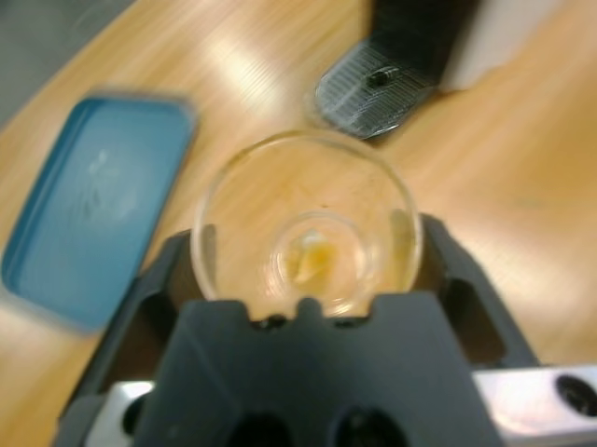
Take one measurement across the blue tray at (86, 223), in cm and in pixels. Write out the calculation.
Physical span ≈ 24.2 cm
Edges: (47, 309), (145, 99)
Span in pixels = √((145 - 47)² + (309 - 99)²) = 232 px
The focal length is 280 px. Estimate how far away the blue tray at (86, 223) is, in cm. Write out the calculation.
Depth = focal length · physical span / span in pixels = 280 · 24.2 / 232 = 29.2 cm
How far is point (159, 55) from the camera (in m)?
0.32
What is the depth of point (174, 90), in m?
0.31
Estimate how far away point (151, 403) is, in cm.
4.3
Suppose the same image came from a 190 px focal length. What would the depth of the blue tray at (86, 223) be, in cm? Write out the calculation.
Depth = focal length · physical span / span in pixels = 190 · 24.2 / 232 = 19.8 cm
